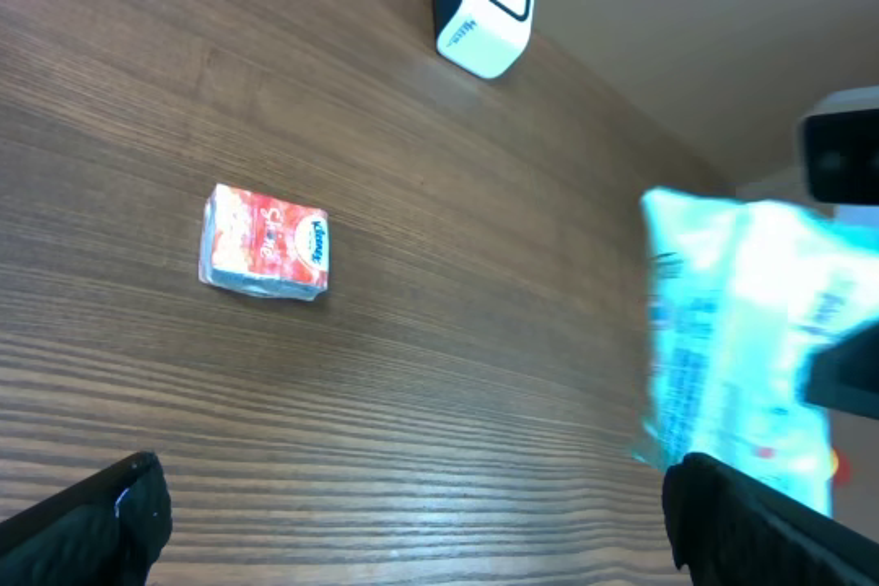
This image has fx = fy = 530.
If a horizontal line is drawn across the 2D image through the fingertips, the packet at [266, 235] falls above it.
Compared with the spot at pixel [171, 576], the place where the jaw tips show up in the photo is higher.
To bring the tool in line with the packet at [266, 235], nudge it left.
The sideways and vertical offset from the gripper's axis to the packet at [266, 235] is 9.2cm left and 3.2cm down.
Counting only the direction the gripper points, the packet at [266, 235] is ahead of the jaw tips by 21.9cm.
